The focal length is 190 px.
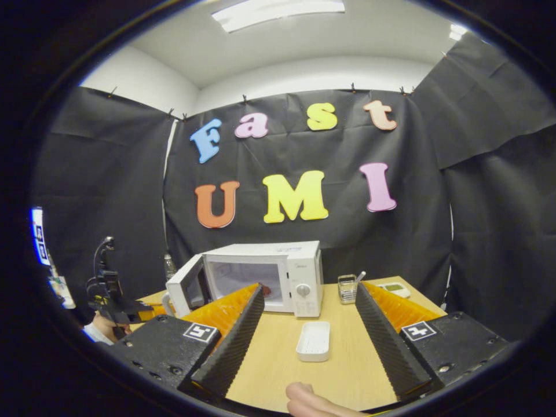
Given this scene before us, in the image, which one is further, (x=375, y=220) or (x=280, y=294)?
(x=375, y=220)

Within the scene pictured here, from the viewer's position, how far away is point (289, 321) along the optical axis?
51.7cm

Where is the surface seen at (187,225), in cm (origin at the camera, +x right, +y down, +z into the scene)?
(-57.4, 11.3, 107.6)

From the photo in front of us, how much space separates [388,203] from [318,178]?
423 millimetres

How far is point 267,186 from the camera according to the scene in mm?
1077

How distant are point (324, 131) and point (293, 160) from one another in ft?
0.96

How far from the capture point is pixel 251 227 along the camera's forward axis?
41.87 inches

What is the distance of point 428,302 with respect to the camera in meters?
0.40

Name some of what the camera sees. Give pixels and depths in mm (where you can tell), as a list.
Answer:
- white microwave (303, 272): 517 mm
- empty white tray (313, 340): 349 mm
- wooden table (347, 365)
- small wire basket (347, 288)

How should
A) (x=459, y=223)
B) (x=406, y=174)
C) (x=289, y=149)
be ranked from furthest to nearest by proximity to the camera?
(x=289, y=149)
(x=406, y=174)
(x=459, y=223)

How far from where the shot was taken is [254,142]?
1130 millimetres

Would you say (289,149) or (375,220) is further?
(289,149)

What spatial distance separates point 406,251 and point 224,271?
927 millimetres

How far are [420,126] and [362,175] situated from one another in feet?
2.01

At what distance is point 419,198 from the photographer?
0.81 m

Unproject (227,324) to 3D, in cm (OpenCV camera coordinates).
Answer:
(-3.2, 7.5, 8.5)

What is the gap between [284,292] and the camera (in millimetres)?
551

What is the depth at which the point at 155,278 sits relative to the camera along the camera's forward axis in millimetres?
948
